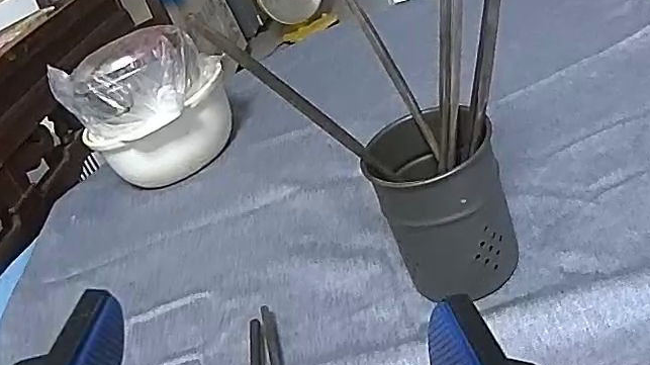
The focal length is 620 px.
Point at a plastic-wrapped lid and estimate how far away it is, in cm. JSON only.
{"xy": [131, 87], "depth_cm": 64.9}
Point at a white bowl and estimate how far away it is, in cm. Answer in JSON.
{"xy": [182, 147], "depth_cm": 67.4}
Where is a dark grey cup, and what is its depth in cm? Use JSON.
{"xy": [451, 224], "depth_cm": 33.9}
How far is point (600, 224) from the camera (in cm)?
36.6
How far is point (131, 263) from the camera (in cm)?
58.4
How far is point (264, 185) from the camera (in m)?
0.602
